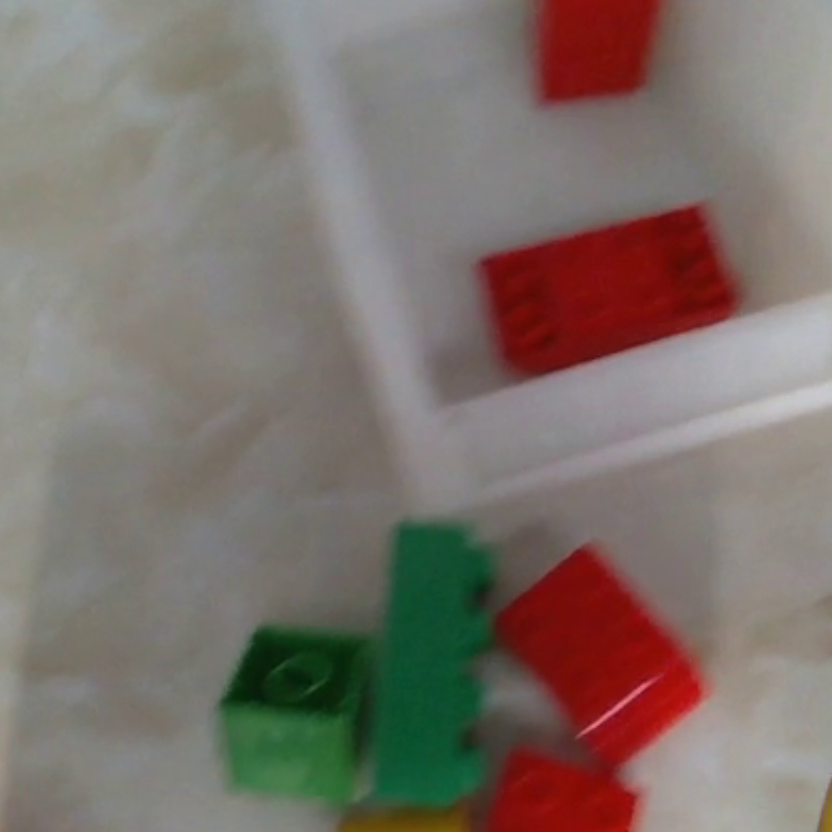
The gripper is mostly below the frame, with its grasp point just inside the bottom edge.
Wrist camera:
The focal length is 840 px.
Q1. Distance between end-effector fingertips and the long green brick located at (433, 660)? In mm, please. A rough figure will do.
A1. 97 mm

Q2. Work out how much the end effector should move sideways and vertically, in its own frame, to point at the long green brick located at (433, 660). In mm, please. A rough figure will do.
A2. right 7 mm and down 45 mm

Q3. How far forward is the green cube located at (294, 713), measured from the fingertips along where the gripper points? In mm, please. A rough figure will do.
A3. 88 mm

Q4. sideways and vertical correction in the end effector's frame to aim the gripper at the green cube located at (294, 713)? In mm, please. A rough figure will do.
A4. left 26 mm and down 63 mm

